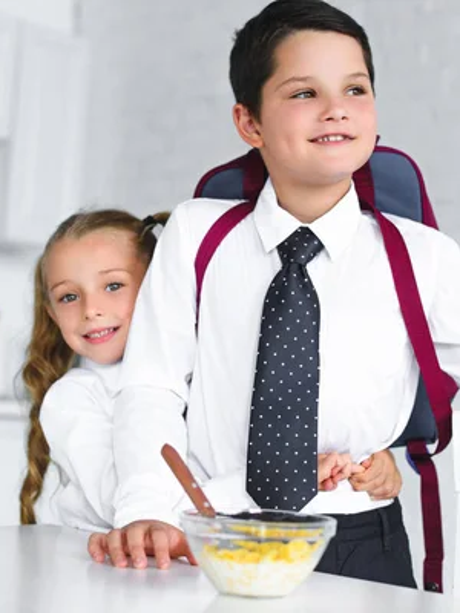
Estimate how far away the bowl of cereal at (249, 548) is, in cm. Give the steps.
Edge pixels: (182, 530), (335, 530)
Actual size: about 11.5 cm
Size in the image = 335 - 182 = 153 px
Focal length: about 1080 px
Distance = focal length * actual size / size in the image = 1080 * 11.5 / 153 = 81.2 cm
